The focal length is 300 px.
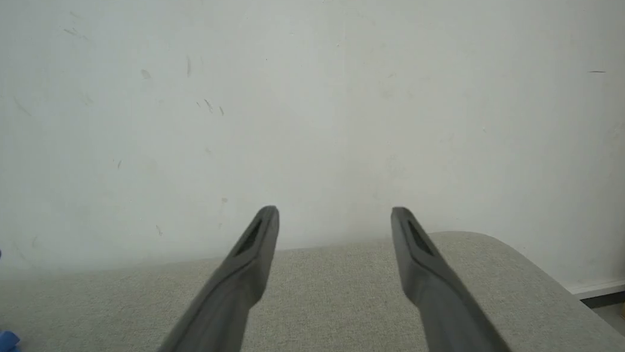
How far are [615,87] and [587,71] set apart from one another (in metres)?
0.074

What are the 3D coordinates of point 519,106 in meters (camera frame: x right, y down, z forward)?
(0.362, -0.122, 0.484)

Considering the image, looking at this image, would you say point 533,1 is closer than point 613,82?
Yes

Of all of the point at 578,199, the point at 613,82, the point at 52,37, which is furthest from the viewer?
the point at 578,199

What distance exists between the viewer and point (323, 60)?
0.444m

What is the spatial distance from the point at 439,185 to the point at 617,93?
37.1 cm

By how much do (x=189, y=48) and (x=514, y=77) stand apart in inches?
20.25

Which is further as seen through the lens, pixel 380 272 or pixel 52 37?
pixel 52 37

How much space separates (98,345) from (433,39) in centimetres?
56.1

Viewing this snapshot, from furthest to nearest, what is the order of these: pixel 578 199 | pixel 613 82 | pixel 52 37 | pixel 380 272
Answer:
1. pixel 578 199
2. pixel 613 82
3. pixel 52 37
4. pixel 380 272

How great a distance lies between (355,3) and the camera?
16.49 inches

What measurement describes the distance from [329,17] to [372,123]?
172 millimetres

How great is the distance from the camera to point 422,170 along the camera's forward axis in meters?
0.521

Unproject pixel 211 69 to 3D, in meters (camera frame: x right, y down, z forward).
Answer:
(-0.147, -0.155, 0.443)

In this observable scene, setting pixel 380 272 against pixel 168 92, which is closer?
pixel 380 272

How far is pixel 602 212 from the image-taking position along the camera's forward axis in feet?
1.888

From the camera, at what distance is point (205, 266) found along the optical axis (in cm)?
42.1

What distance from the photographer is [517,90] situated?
1.555 feet

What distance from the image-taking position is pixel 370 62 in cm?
44.9

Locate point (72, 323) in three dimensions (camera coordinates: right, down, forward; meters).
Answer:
(-0.254, 0.156, 0.321)

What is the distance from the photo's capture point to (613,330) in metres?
0.254

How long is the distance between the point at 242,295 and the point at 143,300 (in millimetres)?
341

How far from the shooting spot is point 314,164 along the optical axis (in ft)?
1.661
